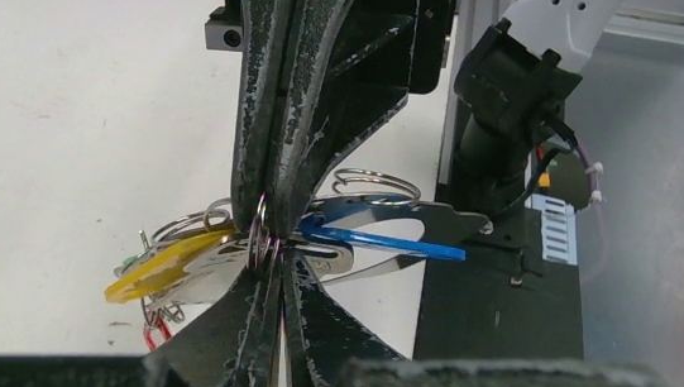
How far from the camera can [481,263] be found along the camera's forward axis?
0.496 meters

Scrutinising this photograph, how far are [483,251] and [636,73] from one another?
1.104 feet

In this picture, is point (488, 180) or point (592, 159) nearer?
point (488, 180)

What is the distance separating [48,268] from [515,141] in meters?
0.414

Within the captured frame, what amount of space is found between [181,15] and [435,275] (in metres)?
0.447

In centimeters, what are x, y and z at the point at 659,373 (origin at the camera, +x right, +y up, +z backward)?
(24.7, -14.1, -45.2)

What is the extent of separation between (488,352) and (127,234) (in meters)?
0.321

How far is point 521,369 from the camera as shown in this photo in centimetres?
3.5

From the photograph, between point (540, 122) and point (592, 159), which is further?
point (592, 159)

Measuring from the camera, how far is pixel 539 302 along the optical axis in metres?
0.477

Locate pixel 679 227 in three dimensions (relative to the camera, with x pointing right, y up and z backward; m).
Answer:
(0.314, -0.031, -0.543)

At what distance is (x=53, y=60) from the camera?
0.605 metres

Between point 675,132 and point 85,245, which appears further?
point 675,132

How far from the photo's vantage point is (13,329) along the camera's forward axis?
1.361ft

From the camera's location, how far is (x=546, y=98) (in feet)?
1.468

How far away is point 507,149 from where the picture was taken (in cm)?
50.2

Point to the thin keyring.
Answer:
(259, 229)

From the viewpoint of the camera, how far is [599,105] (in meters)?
0.637
